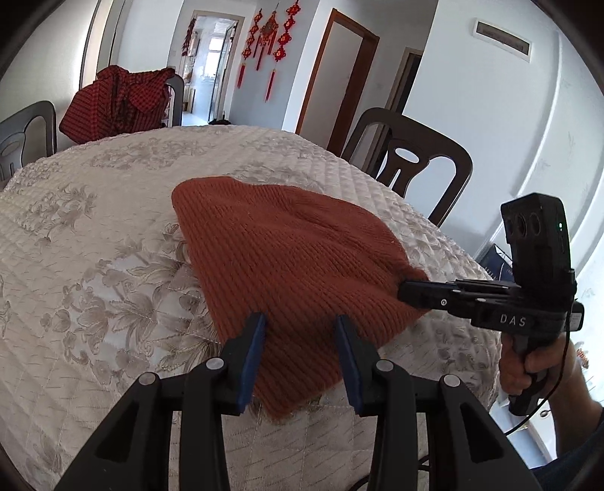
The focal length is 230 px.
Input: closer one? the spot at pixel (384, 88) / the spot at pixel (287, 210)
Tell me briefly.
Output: That would be the spot at pixel (287, 210).
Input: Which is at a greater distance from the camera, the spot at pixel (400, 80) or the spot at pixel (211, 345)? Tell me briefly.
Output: I think the spot at pixel (400, 80).
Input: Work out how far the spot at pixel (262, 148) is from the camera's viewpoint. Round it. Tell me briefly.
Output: Looks like 45 centimetres.
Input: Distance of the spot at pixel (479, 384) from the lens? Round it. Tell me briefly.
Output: Close to 15 centimetres.
